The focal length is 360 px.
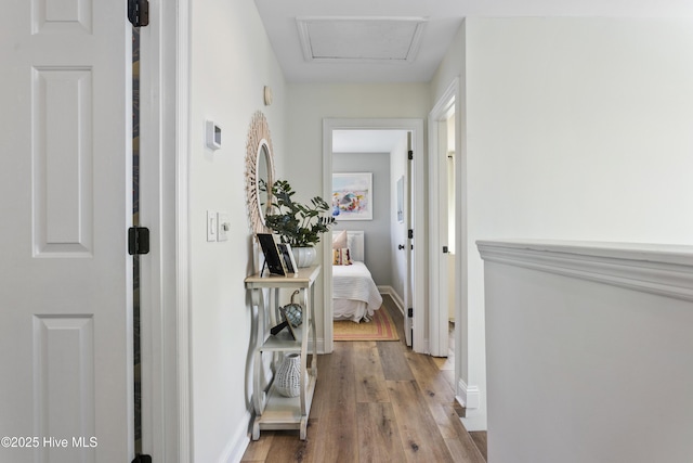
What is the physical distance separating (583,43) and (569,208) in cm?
105

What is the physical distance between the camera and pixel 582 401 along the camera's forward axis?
0.85m

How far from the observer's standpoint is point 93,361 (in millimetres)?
1156

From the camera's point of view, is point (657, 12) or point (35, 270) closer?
point (35, 270)

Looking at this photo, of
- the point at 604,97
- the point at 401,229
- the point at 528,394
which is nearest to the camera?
the point at 528,394

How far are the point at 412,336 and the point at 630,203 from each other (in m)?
2.00

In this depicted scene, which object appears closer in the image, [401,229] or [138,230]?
[138,230]

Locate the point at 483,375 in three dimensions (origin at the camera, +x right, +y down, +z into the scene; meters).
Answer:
(0.85, 0.89, 2.22)

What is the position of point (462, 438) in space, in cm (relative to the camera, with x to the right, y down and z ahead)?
(63, 112, 193)

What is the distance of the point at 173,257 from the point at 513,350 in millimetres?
1159

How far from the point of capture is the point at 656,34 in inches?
89.9

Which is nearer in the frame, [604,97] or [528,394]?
[528,394]

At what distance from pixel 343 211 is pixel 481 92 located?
13.1 ft

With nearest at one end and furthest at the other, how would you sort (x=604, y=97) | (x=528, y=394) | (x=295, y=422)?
(x=528, y=394), (x=295, y=422), (x=604, y=97)

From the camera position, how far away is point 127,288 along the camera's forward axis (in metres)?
1.16

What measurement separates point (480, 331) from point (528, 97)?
1.50 m

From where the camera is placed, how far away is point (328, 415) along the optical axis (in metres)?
2.15

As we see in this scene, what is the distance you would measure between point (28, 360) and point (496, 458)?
1620mm

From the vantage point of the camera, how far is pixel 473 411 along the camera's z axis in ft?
7.13

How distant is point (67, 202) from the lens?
45.3 inches

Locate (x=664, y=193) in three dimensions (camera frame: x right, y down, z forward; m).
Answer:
(2.04, -0.24, 2.30)

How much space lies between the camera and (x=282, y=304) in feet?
10.3

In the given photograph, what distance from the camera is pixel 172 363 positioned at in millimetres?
1192
